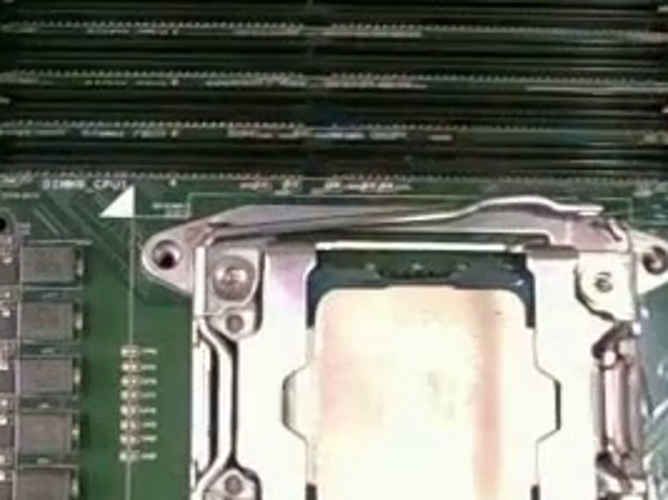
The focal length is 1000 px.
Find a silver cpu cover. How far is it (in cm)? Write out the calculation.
Position in the image: (424, 406)
Opposite edges: (194, 413), (642, 399)
Size in the image = sqrt((642 - 194)**2 + (413 - 399)**2) = 448 px
True size ~ 8.2 cm
Distance from the camera = focal length * true size / size in the image = 1000 * 8.2 / 448 = 18.3 cm
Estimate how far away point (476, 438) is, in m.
0.178
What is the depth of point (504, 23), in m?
0.194
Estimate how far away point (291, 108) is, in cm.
19.0
